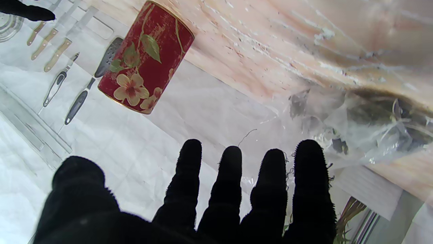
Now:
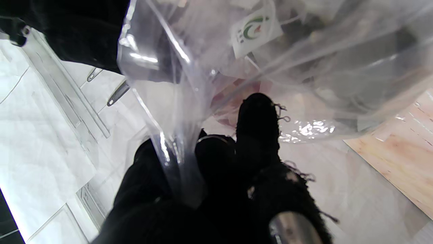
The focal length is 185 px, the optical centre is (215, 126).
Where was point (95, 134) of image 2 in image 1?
[59, 152]
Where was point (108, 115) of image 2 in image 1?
[68, 133]
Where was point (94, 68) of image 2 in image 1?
[47, 93]
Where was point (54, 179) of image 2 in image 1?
[28, 202]
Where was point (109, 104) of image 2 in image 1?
[66, 123]
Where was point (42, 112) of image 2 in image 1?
[7, 144]
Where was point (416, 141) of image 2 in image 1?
[280, 90]
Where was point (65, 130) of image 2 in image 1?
[30, 155]
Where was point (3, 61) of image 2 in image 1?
out of view
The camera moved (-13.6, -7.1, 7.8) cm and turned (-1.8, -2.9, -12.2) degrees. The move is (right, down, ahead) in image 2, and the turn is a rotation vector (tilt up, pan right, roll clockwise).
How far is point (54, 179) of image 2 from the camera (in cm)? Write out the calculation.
Match in image 1: (28, 202)
Lens distortion: too large to triangulate
Depth: about 60.2 cm
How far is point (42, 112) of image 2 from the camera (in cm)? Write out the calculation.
Match in image 1: (7, 144)
Lens distortion: too large to triangulate
Depth: about 64.4 cm
